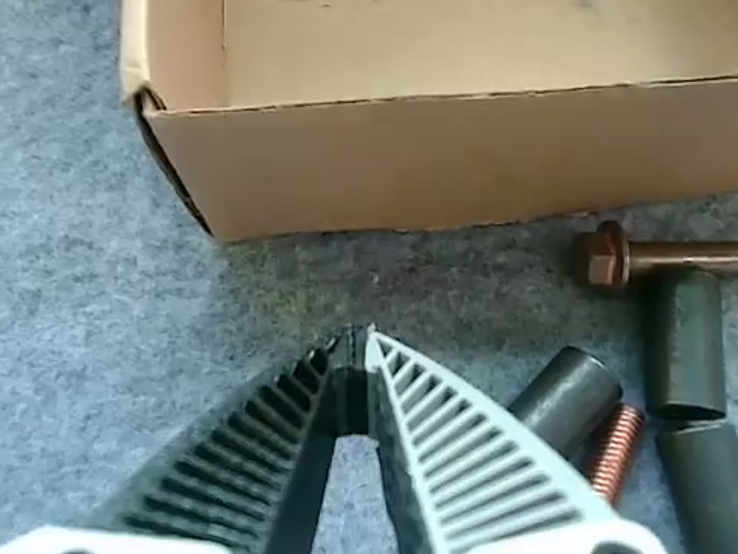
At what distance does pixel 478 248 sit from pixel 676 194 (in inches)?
2.09

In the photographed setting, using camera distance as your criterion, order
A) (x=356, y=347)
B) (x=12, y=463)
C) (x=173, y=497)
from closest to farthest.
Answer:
(x=173, y=497) < (x=356, y=347) < (x=12, y=463)

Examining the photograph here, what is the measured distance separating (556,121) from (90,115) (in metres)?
0.130

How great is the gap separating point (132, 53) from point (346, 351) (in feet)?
0.201

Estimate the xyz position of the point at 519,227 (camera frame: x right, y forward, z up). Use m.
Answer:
(0.040, 0.183, 0.013)

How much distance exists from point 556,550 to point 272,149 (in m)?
0.087

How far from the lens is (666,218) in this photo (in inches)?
7.25

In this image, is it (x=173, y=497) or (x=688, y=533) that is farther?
(x=688, y=533)

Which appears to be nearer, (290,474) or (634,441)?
(290,474)

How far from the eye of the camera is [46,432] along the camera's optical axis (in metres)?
0.163

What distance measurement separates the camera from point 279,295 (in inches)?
6.90

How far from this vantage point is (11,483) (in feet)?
0.522

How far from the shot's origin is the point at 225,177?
0.139 meters

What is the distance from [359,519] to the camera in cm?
15.8

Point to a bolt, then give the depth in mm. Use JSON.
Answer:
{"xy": [719, 258], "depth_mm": 172}

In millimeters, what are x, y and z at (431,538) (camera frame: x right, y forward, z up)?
(7, 83, -31)

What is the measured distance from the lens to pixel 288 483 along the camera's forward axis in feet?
0.302

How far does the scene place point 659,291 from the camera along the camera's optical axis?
166mm
